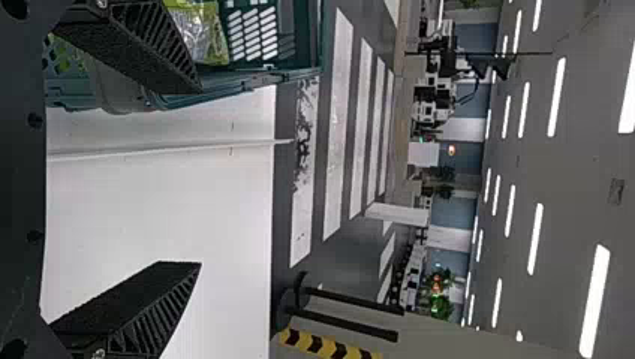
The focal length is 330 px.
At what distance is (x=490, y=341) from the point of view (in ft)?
8.332

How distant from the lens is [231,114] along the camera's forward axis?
54.6cm

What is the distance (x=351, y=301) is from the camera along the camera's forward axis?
2707 millimetres

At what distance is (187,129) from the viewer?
45.7cm

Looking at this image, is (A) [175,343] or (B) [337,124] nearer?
(A) [175,343]

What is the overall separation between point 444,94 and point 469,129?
444.8 centimetres

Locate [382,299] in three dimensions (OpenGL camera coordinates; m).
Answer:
(1.573, -2.961, -7.847)

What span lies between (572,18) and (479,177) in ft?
27.539

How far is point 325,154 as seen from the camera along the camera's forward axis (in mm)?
3122

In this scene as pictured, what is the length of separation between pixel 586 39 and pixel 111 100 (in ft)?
19.379

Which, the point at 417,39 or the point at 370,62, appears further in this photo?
the point at 417,39

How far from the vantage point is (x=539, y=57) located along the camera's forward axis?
21.440 ft

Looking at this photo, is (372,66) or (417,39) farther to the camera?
(417,39)

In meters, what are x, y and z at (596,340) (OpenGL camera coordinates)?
(2.782, -1.623, -3.216)

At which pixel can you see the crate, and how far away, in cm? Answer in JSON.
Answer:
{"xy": [231, 81], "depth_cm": 28.3}

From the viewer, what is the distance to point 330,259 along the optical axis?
355.5cm

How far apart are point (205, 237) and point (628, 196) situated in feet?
12.949

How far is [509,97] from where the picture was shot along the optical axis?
9.034 m
